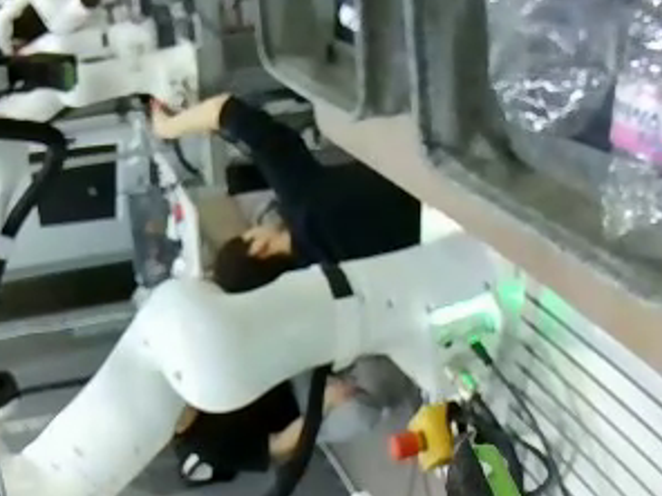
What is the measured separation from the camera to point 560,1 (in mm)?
504

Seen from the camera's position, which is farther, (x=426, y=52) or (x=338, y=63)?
(x=338, y=63)

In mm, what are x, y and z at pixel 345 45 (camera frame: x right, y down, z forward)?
(19, -219, 872)

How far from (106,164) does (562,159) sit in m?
2.71

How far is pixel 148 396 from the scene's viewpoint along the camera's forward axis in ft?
2.79

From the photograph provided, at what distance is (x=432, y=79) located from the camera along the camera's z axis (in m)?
0.57

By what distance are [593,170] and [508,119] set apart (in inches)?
2.99

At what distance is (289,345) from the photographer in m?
0.86

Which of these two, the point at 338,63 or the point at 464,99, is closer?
the point at 464,99

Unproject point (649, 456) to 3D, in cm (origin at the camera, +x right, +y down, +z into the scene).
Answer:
(30.6, 19.2, 72.0)

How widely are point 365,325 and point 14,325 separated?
180.67 inches

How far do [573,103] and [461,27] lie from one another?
10.6 centimetres

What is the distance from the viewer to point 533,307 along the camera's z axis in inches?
34.57

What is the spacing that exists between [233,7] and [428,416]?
151.4cm

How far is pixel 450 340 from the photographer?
3.053 feet

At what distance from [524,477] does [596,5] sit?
628 millimetres

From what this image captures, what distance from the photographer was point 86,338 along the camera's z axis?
496.2 cm

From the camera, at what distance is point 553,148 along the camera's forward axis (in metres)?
0.56

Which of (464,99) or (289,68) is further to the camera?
(289,68)

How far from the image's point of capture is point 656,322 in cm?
49.0

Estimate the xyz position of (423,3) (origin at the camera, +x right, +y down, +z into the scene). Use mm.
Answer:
(68, -169, 551)
